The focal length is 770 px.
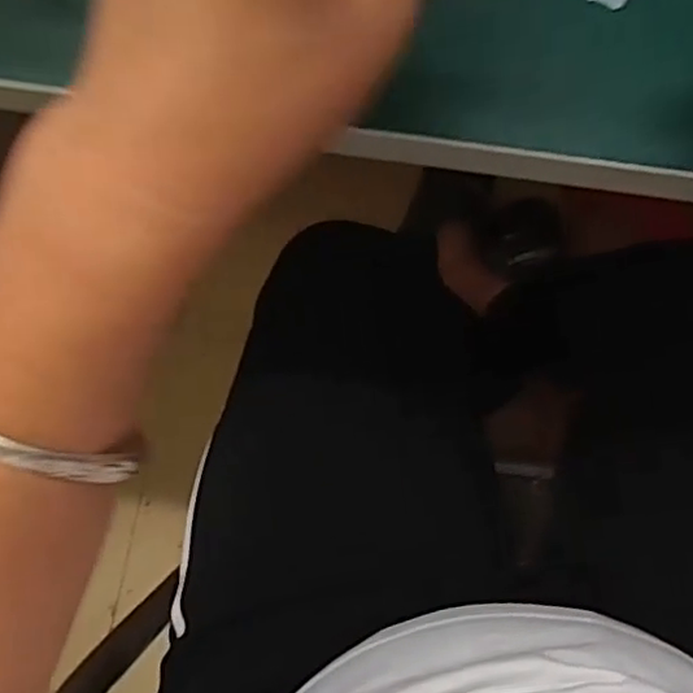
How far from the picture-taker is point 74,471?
208mm

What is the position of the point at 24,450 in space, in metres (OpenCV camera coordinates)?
(-0.081, 0.027, 0.202)

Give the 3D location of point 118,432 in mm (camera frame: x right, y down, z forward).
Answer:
(-62, 25, 218)

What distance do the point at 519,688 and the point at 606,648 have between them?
6.2 cm

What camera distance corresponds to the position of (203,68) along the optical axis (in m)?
0.176

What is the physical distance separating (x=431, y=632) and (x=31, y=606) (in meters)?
0.237

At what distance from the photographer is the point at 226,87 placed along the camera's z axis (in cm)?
17.9

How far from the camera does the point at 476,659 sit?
0.380 meters

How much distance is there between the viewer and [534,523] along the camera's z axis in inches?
21.48

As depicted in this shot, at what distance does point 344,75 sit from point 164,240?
2.30 inches

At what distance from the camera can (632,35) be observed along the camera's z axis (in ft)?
0.963

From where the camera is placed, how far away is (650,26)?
0.292 meters

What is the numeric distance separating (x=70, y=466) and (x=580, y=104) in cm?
22.3

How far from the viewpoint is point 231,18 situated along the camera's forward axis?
0.567 ft

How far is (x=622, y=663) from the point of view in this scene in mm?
371

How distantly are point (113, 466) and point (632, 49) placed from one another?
0.782 feet

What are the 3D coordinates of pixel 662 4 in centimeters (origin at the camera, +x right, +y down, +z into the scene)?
(11.9, -12.7, 29.1)
